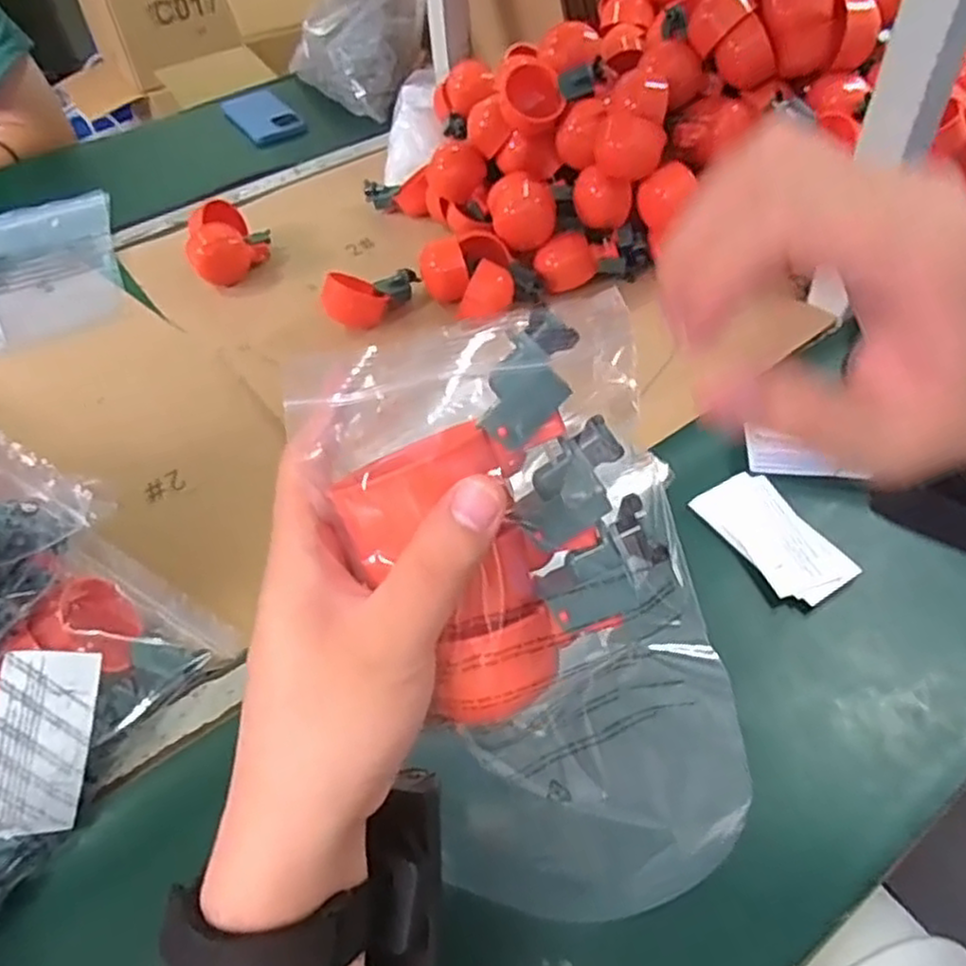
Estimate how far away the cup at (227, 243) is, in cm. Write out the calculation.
Opposite edges: (223, 199), (223, 288)
Actual size ~ 9.9 cm
Apparent size = 288 - 199 = 89 px
Focal length ~ 730 px
Depth = focal length * actual size / apparent size = 730 * 9.9 / 89 = 81.2 cm
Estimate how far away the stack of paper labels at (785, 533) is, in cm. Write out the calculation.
Opposite edges: (718, 484), (830, 596)
Actual size ~ 11.5 cm
Apparent size = sqrt((830 - 718)**2 + (596 - 484)**2) = 158 px
Depth = focal length * actual size / apparent size = 730 * 11.5 / 158 = 53.1 cm
